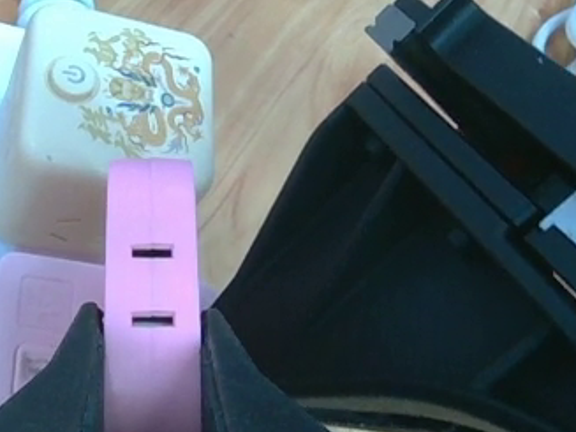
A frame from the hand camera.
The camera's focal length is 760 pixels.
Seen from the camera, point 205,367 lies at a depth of 0.11 m.
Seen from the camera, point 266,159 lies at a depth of 0.34 m.
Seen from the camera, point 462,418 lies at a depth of 0.13 m.
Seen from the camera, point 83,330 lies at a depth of 0.12 m.
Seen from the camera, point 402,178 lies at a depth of 0.14 m.
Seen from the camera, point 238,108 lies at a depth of 0.35 m.
